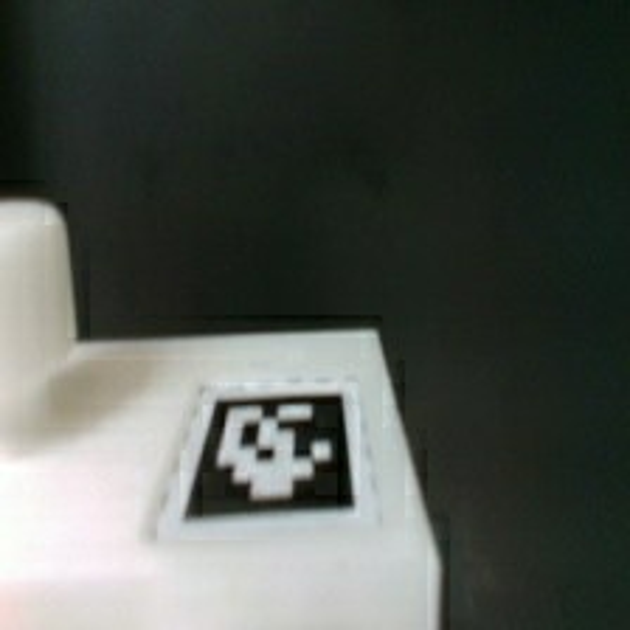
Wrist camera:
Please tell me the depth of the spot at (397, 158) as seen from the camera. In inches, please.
5.2 in or so.
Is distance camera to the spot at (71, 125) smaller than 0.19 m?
yes
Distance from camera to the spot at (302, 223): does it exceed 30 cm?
no
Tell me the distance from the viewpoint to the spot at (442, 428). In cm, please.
About 14.5 cm from the camera.
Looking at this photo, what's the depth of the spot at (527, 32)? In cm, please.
Maybe 12.7 cm.
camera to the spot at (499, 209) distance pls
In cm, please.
The depth is 13.4 cm.
